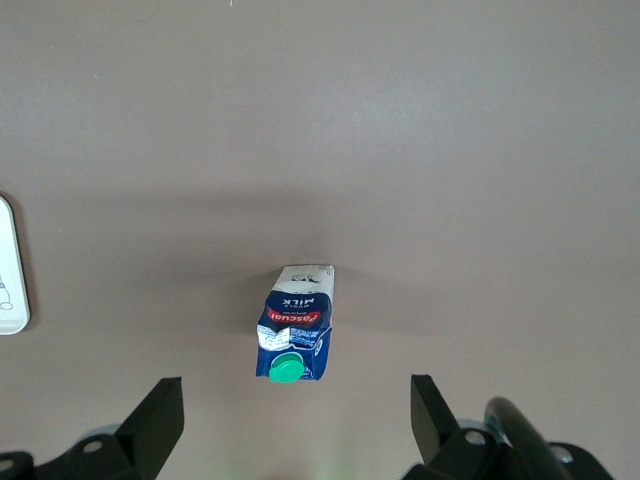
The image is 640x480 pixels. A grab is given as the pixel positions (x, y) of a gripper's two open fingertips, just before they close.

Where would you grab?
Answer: [[250, 340], [332, 346]]

